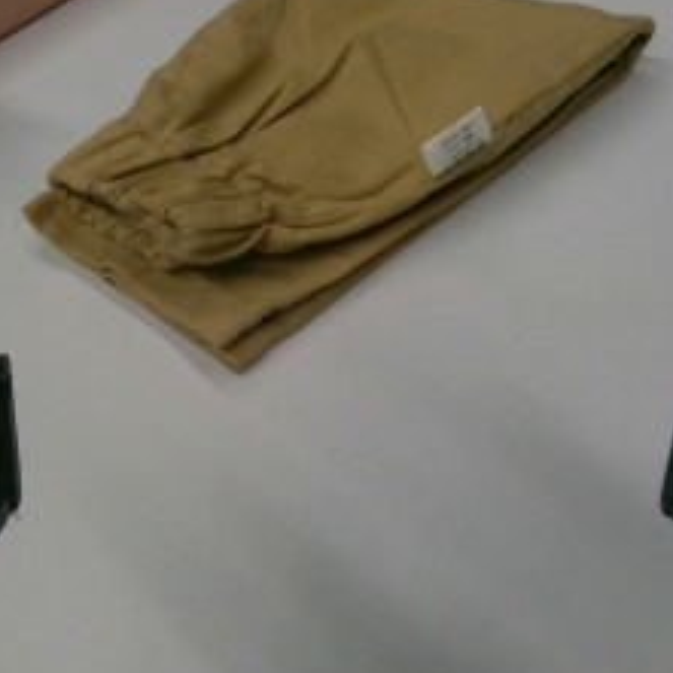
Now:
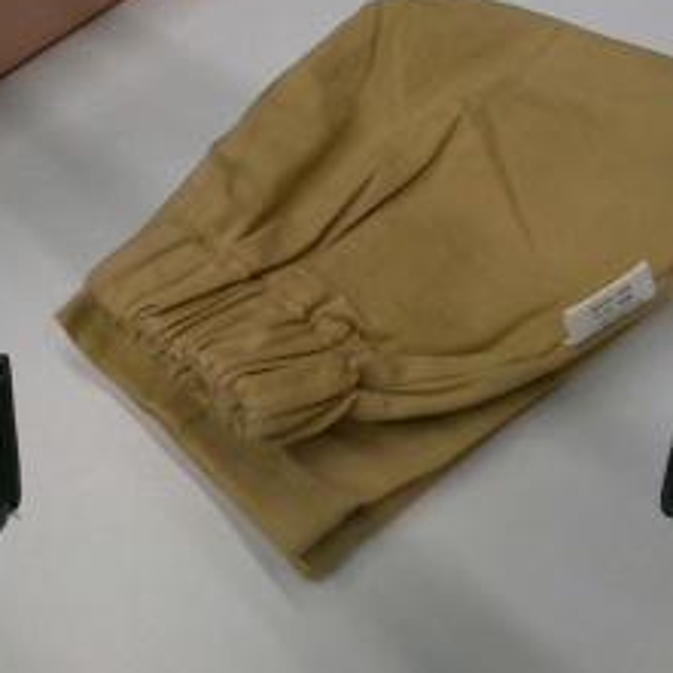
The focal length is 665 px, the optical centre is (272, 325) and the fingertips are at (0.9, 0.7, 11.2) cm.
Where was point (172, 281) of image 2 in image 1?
[119, 160]
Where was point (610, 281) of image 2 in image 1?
[455, 122]
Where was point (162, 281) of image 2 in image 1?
[112, 161]
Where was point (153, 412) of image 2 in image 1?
[107, 270]
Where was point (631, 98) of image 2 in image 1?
[487, 26]
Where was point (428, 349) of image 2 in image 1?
[326, 196]
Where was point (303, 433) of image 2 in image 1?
[226, 255]
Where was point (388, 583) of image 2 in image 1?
[301, 367]
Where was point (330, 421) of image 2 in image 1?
[247, 247]
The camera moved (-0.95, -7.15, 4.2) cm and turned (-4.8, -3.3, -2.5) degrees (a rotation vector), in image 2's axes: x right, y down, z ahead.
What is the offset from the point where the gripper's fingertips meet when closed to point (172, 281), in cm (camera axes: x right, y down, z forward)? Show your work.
Same point in image 1: (119, 160)
Lens distortion: small
With the camera's turn undone = (119, 160) rotated by (4.8, 3.3, 2.5) degrees = (164, 96)
Disparity in y = 96 - 281 = -185 px
Pixels from centre = 96 - 325 = -229 px
Depth = (focal length * move down - pixels from centre * move ahead) / disparity = (665 * (-7.15) - (-229) * 4.2) / (-185) = (-4754.75 - (-961.8)) / (-185) = -3792.95 / (-185) = 20.5 cm
Right of the camera = (x - centre x) * depth / focal length = (172 - 272) * 20.5 / 665 = -3.1 cm
Down from the camera = (y - centre y) * depth / focal length = (281 - 325) * 20.5 / 665 = -1.4 cm
From the fingertips = (right, down, depth) - fingertips = (-3.1, -1.4, 20.5) - (0.9, 0.7, 11.2) = (-4.0, -2.1, 9.3) cm
Between the fingers? no
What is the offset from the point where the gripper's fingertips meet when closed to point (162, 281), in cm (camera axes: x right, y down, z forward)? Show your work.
Same point in image 1: (112, 161)
Lens distortion: small
With the camera's turn undone = (112, 161) rotated by (4.8, 3.3, 2.5) degrees = (157, 97)
Disparity in y = 97 - 281 = -184 px
Pixels from centre = 97 - 325 = -228 px
Depth = (focal length * move down - pixels from centre * move ahead) / disparity = (665 * (-7.15) - (-228) * 4.2) / (-184) = (-4754.75 - (-957.6)) / (-184) = -3797.15 / (-184) = 20.6 cm
Right of the camera = (x - centre x) * depth / focal length = (162 - 272) * 20.6 / 665 = -3.4 cm
Down from the camera = (y - centre y) * depth / focal length = (281 - 325) * 20.6 / 665 = -1.4 cm
From the fingertips = (right, down, depth) - fingertips = (-3.4, -1.4, 20.6) - (0.9, 0.7, 11.2) = (-4.3, -2.1, 9.4) cm
Between the fingers? no
